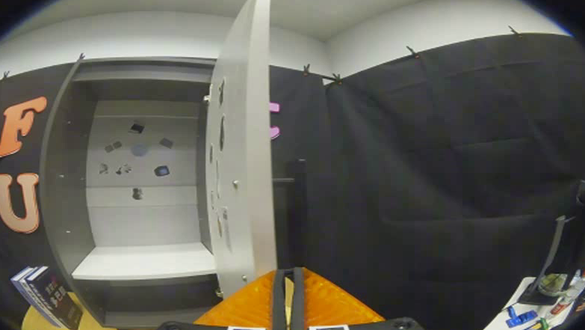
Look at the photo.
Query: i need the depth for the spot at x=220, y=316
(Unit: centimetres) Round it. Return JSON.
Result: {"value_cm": 8}
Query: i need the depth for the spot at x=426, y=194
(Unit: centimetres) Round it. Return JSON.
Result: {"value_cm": 99}
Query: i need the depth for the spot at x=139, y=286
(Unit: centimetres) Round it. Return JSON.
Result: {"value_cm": 63}
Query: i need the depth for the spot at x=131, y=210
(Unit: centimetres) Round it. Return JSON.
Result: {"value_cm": 66}
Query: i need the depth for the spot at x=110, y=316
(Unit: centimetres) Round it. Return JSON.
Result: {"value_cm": 41}
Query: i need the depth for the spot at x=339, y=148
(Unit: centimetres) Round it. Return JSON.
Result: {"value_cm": 129}
